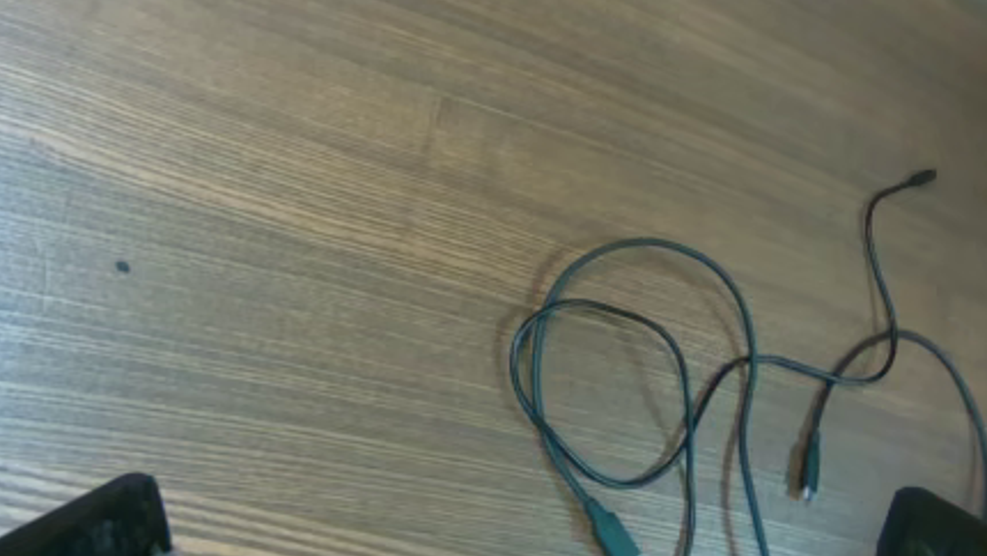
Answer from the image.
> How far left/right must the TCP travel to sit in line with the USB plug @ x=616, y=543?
4.0 centimetres to the right
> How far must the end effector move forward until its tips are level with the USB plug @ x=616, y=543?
19.3 centimetres
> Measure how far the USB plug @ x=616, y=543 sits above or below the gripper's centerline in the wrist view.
21.4 centimetres down
